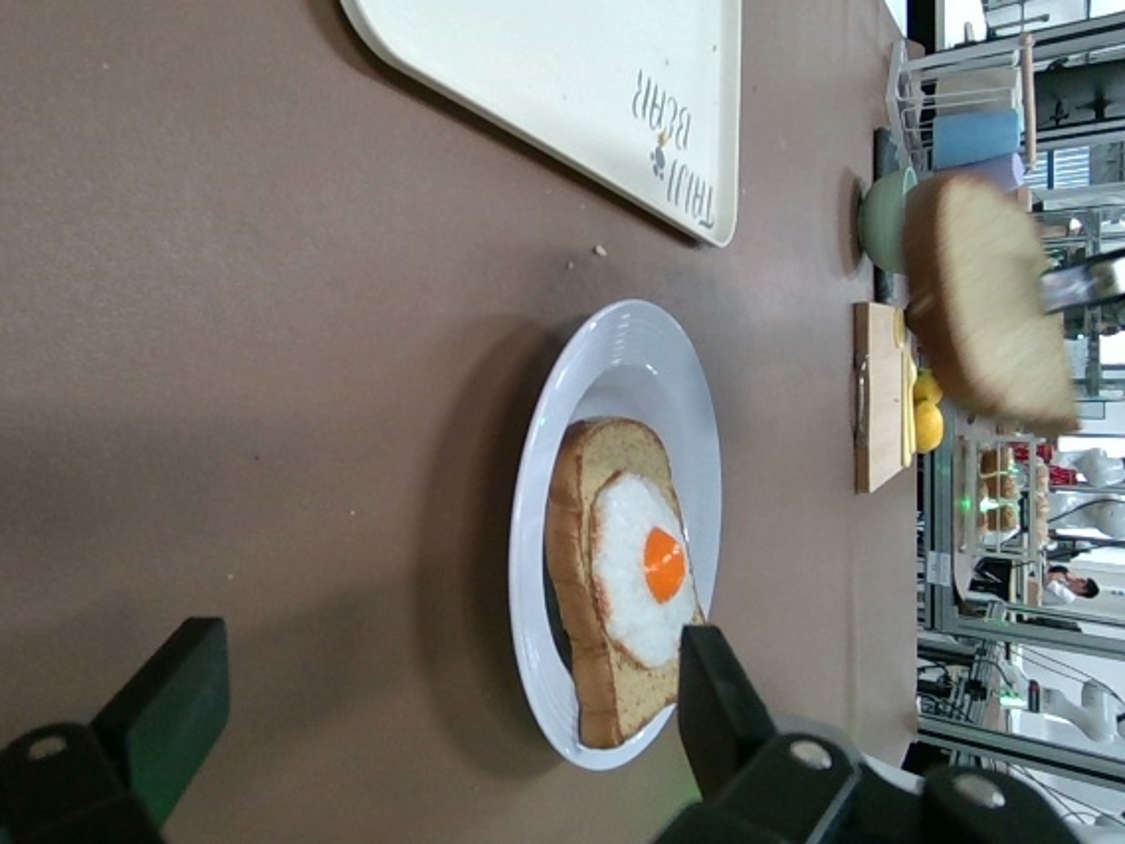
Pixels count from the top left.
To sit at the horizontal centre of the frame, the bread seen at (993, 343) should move left.
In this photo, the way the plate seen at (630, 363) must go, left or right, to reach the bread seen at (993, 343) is right.
